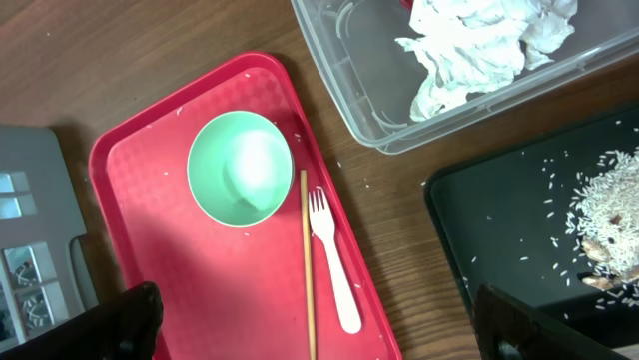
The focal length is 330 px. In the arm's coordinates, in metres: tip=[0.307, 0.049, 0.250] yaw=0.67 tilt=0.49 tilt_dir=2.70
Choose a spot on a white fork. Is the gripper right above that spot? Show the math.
White fork: at (322, 223)
Spot straight below the gripper: (373, 214)
Gap right in the picture ≈ -0.054 m
Gap up in the picture ≈ -0.010 m
Picture right, in the arm's axes = (cos(yaw), sin(yaw)) = (cos(0.67), sin(0.67)) = (0.784, 0.621)
Picture up, in the arm's axes = (-sin(yaw), cos(yaw)) = (-0.621, 0.784)
Move = gap right × picture right + gap up × picture up = -0.054 × (0.784, 0.621) + (-0.010) × (-0.621, 0.784) = (-0.036, -0.041) m
Target = tip + move = (0.307, 0.049) + (-0.036, -0.041) = (0.271, 0.008) m
Length of the move = √((-0.036)² + (-0.041)²) = 0.055 m
Lined up (within 0.02 m)? 0.055 ≥ 0.02, so no
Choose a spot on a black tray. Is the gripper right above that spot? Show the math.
Black tray: at (486, 194)
Spot straight below the gripper: (373, 214)
Gap right in the picture ≈ 0.111 m
Gap up in the picture ≈ 0.023 m
Picture right, in the arm's axes = (cos(yaw), sin(yaw)) = (cos(0.67), sin(0.67)) = (0.784, 0.621)
Picture up, in the arm's axes = (-sin(yaw), cos(yaw)) = (-0.621, 0.784)
Move = gap right × picture right + gap up × picture up = 0.111 × (0.784, 0.621) + 0.023 × (-0.621, 0.784) = (0.073, 0.087) m
Target = tip + move = (0.307, 0.049) + (0.073, 0.087) = (0.380, 0.136) m
Length of the move = √(0.073² + 0.087²) = 0.114 m
Lined up (within 0.02 m)? 0.114 ≥ 0.02, so no
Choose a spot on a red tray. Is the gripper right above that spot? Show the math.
Red tray: at (225, 270)
Spot straight below the gripper: (373, 214)
Gap right in the picture ≈ -0.177 m
Gap up in the picture ≈ -0.073 m
Picture right, in the arm's axes = (cos(yaw), sin(yaw)) = (cos(0.67), sin(0.67)) = (0.784, 0.621)
Picture up, in the arm's axes = (-sin(yaw), cos(yaw)) = (-0.621, 0.784)
Move = gap right × picture right + gap up × picture up = -0.177 × (0.784, 0.621) + (-0.073) × (-0.621, 0.784) = (-0.093, -0.167) m
Target = tip + move = (0.307, 0.049) + (-0.093, -0.167) = (0.214, -0.118) m
Length of the move = √((-0.093)² + (-0.167)²) = 0.191 m
Lined up (within 0.02 m)? 0.191 ≥ 0.02, so no
